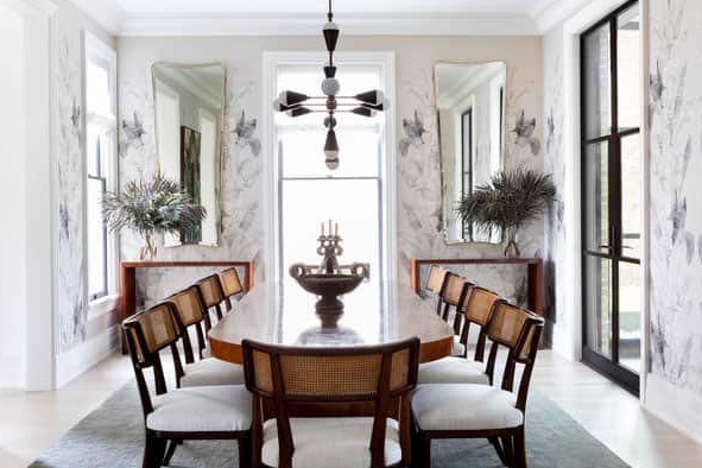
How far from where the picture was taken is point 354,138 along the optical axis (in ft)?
23.7

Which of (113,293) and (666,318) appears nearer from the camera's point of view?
(666,318)

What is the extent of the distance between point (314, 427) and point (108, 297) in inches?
175

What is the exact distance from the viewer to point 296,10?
6.68m

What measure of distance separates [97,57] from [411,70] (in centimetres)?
270

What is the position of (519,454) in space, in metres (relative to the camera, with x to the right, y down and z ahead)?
(0.64, 0.84, 3.03)

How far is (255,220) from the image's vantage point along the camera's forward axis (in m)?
7.00

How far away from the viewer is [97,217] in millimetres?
6469

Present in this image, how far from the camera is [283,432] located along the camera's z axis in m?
2.44

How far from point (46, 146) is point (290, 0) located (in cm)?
233

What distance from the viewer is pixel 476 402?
3.01 meters

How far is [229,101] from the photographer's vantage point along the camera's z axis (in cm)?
698

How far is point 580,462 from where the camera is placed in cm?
370

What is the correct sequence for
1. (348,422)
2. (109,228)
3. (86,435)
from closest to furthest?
(348,422) < (86,435) < (109,228)

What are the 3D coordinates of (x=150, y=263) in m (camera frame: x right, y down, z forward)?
(-1.70, 0.24, 6.64)

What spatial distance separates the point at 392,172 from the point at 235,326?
4.02 m

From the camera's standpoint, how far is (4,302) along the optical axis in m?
5.57

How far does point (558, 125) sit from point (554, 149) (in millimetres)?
240

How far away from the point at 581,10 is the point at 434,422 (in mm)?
4133

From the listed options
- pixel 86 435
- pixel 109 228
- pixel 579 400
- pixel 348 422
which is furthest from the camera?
pixel 109 228

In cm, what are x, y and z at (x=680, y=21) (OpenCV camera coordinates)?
(179, -116, 429)

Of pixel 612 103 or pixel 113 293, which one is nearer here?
pixel 612 103

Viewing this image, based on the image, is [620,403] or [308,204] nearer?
[620,403]
